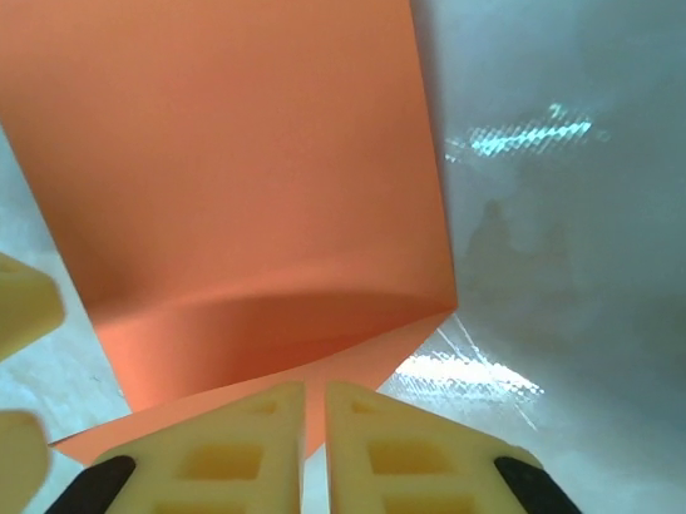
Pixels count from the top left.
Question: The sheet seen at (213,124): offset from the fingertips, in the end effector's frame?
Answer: Left: 2.5 centimetres, up: 4.0 centimetres and forward: 5.2 centimetres.

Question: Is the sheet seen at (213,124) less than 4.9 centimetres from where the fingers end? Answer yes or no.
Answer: No.

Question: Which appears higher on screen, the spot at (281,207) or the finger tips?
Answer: The spot at (281,207).

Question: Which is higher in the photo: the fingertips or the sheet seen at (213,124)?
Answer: The sheet seen at (213,124).

